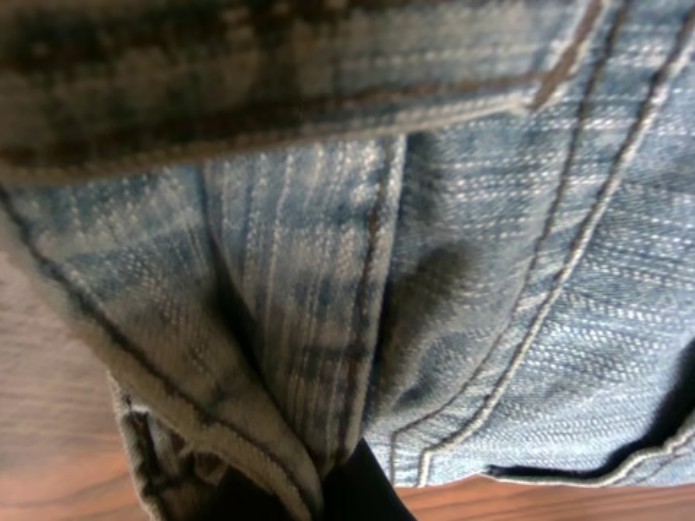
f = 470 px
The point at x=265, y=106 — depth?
About 0.065 m from the camera.

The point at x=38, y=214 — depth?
About 0.065 m from the camera.

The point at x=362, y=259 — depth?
About 0.083 m from the camera.

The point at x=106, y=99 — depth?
About 0.058 m from the camera.

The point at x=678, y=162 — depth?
About 0.091 m from the camera.

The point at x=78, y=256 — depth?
About 0.069 m from the camera.

